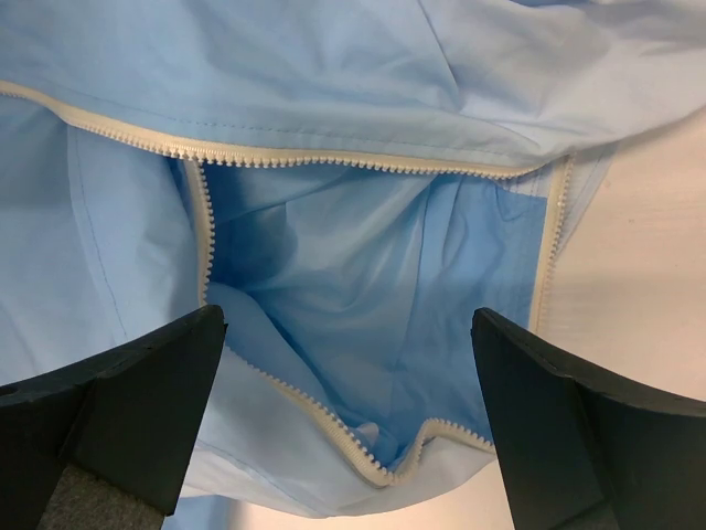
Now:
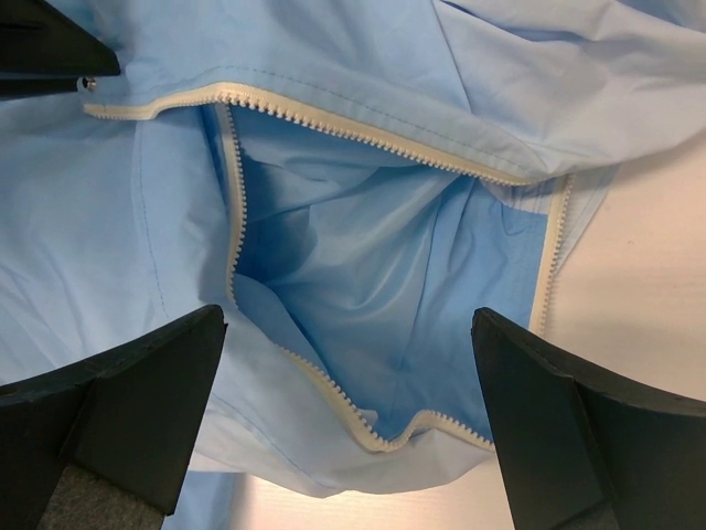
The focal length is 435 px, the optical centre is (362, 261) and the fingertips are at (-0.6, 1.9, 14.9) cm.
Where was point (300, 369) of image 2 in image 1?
[287, 397]
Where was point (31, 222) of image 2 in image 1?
out of view
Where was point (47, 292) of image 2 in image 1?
out of view
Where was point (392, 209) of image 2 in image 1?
[378, 203]
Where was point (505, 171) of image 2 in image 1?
[494, 163]
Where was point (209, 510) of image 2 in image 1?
[204, 525]
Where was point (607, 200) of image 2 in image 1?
[608, 176]
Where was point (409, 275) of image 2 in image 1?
[401, 271]
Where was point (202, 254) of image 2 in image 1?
[168, 281]
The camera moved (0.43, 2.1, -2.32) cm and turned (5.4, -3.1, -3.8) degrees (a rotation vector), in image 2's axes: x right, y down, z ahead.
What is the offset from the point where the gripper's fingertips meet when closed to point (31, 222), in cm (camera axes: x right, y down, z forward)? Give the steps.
Match in image 1: out of view, so can't triangulate
Estimated depth ≈ 24.7 cm
Right of the camera ≈ -19.1 cm
Down from the camera ≈ -2.3 cm
Offset = (right, down, depth) − fingertips = (-19.1, -2.3, 24.7) − (-0.6, 1.9, 14.9) = (-18.5, -4.2, 9.8) cm
Between the fingers? no
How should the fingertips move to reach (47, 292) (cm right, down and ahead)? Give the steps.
Match in image 1: out of view, so can't triangulate
Estimated depth ≈ 23.7 cm
Right of the camera ≈ -17.4 cm
Down from the camera ≈ 1.7 cm
Offset = (right, down, depth) − fingertips = (-17.4, 1.7, 23.7) − (-0.6, 1.9, 14.9) = (-16.8, -0.2, 8.8) cm
Between the fingers? no
